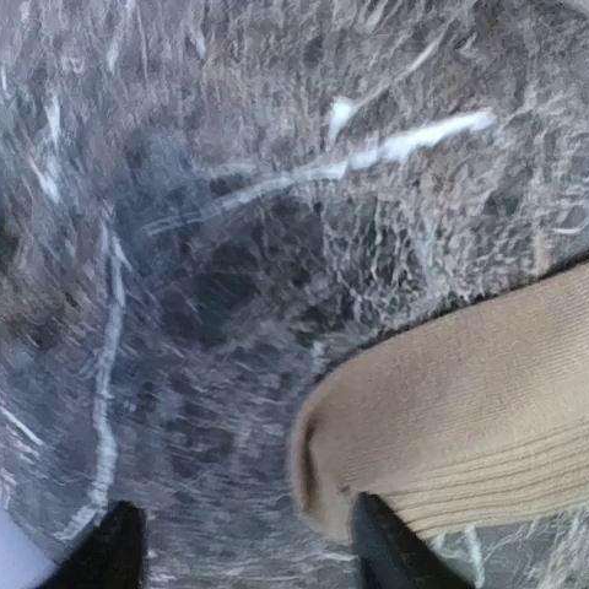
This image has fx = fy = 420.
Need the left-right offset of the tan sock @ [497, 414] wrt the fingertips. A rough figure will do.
From here, 3 inches to the right.
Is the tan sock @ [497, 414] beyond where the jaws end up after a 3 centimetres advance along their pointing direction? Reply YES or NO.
NO
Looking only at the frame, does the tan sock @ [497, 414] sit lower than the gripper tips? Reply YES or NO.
NO.
